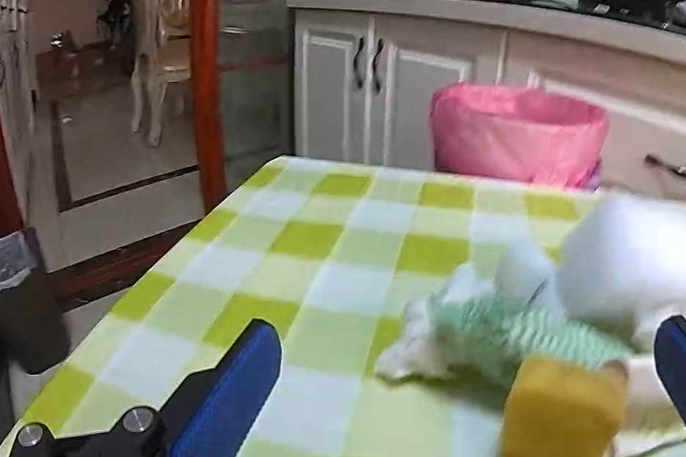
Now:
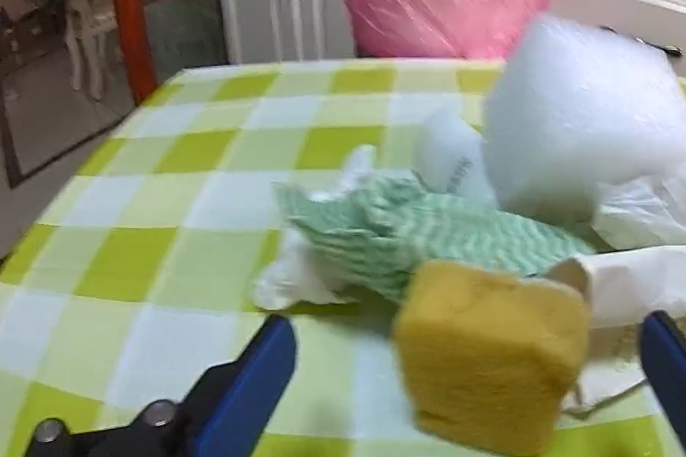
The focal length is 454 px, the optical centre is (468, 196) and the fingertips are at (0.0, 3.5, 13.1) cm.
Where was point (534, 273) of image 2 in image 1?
[594, 365]
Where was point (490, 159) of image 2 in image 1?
[563, 286]
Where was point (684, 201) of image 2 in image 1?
out of view
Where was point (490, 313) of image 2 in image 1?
[572, 385]
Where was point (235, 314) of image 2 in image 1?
[358, 378]
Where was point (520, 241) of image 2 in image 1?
[585, 343]
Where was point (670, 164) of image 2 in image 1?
out of view
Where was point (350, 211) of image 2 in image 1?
[478, 316]
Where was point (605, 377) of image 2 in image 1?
[633, 441]
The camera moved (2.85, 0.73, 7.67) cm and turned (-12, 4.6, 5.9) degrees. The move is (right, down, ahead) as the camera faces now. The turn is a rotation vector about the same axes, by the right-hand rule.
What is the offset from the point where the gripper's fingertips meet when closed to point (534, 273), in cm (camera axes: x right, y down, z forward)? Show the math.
In image 1: (594, 365)
Lens distortion: too large to triangulate
Depth ≈ 14.4 cm
Right of the camera = (x - centre x) × depth / focal length = (534 - 468) × 14.4 / 454 = 2.1 cm
Down from the camera = (y - centre y) × depth / focal length = (273 - 196) × 14.4 / 454 = 2.4 cm
From the fingertips = (right, down, depth) - fingertips = (2.1, 2.4, 14.4) - (0.0, 3.5, 13.1) = (2.1, -1.1, 1.3) cm
Is that point where the fingertips would close? no
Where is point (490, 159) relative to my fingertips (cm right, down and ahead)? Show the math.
In image 1: (563, 286)
Lens distortion: too large to triangulate
Depth ≈ 18.7 cm
Right of the camera = (x - centre x) × depth / focal length = (490 - 468) × 18.7 / 454 = 0.9 cm
Down from the camera = (y - centre y) × depth / focal length = (159 - 196) × 18.7 / 454 = -1.5 cm
From the fingertips = (right, down, depth) - fingertips = (0.9, -1.5, 18.7) - (0.0, 3.5, 13.1) = (0.9, -5.0, 5.6) cm
Is that point where the fingertips would close? no
